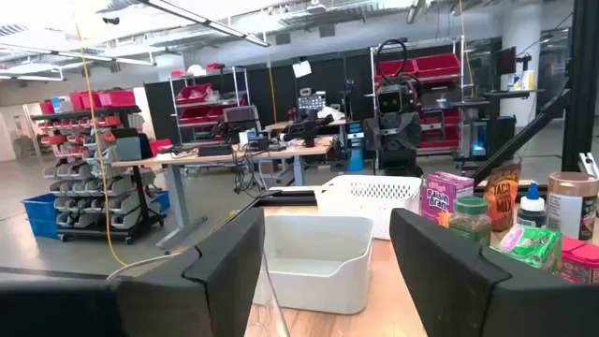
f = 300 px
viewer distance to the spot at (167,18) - 4.409 meters
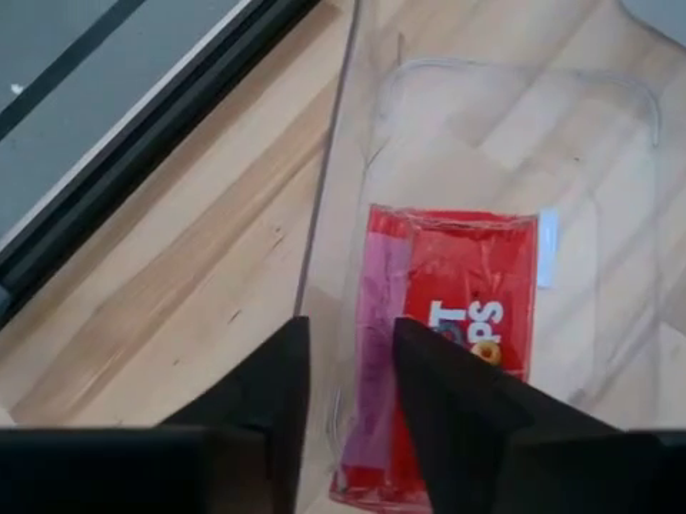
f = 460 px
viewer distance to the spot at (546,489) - 0.049 meters
